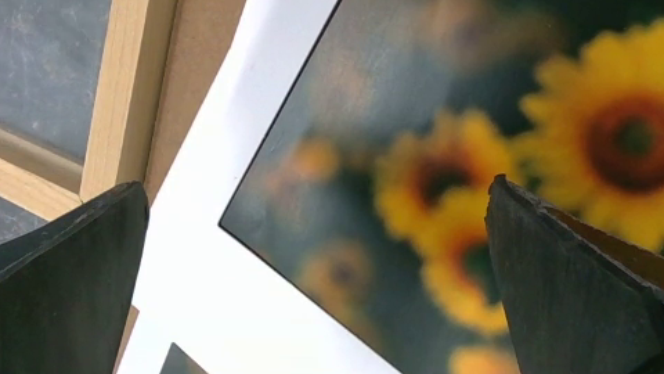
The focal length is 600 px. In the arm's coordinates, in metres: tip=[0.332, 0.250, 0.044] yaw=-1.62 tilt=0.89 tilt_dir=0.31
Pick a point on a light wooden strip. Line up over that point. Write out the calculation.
Light wooden strip: pixel (24, 172)
Going straight down, the gripper lands at: (358, 175)
Gap right in the image ≈ -0.129 m
Gap up in the image ≈ -0.005 m
Image right, in the arm's axes = (cos(yaw), sin(yaw)) = (cos(-1.62), sin(-1.62)) = (-0.049, -0.999)
Image up, in the arm's axes = (-sin(yaw), cos(yaw)) = (0.999, -0.049)
Move = gap right × image right + gap up × image up = -0.129 × (-0.049, -0.999) + (-0.005) × (0.999, -0.049) = (0.001, 0.129) m
New position = tip + move = (0.332, 0.250) + (0.001, 0.129) = (0.333, 0.379) m
Length of the move = √(0.001² + 0.129²) = 0.129 m
Lined up before moving (within 0.02 m)? 0.129 ≥ 0.02, so no
